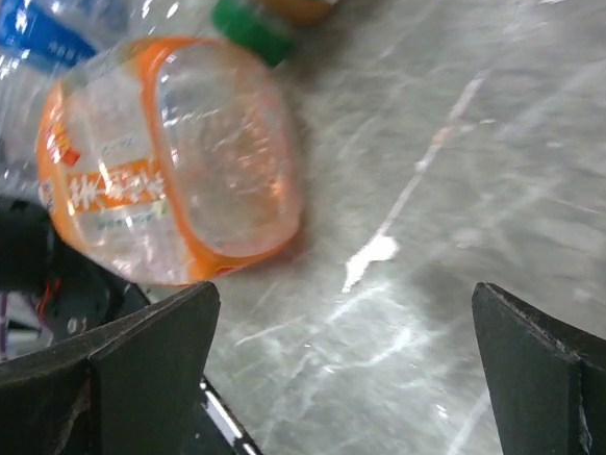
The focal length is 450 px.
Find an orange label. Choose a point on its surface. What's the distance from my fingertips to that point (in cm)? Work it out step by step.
Where the fingertips would meet: at (345, 293), depth ≈ 14.9 cm
Orange label: at (123, 185), depth ≈ 22.1 cm
Forward = object depth - fingertip depth = 22.1 - 14.9 = 7.2 cm
Right of the fingertips ≈ -11.2 cm
Down from the fingertips ≈ -4.3 cm
Distance = sqrt(forward^2 + right^2 + down^2) = sqrt(7.2^2 + (-11.2)^2 + (-4.3)^2) = 14.0 cm
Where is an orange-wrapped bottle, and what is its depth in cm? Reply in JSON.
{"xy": [169, 191], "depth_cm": 18.5}
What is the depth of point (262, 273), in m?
0.247
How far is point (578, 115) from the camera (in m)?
0.171
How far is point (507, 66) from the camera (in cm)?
18.6
